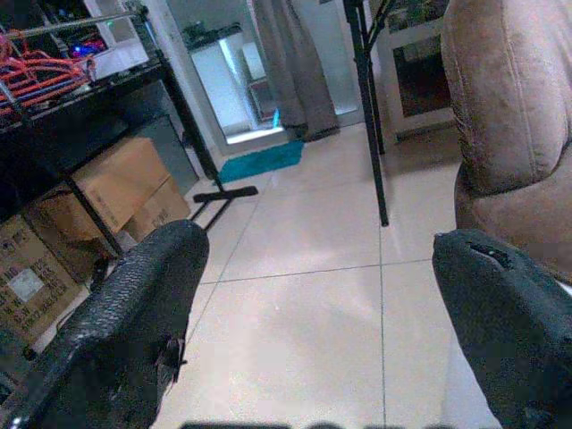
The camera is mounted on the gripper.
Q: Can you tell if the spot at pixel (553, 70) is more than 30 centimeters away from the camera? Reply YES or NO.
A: YES
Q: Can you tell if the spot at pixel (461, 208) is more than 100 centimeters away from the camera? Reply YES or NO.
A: NO
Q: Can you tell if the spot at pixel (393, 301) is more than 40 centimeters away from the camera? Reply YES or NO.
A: YES
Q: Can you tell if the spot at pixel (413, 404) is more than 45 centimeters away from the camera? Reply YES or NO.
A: YES
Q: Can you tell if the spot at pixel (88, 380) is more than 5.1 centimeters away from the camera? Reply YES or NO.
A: YES
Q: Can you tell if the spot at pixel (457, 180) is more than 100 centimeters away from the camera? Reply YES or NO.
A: NO
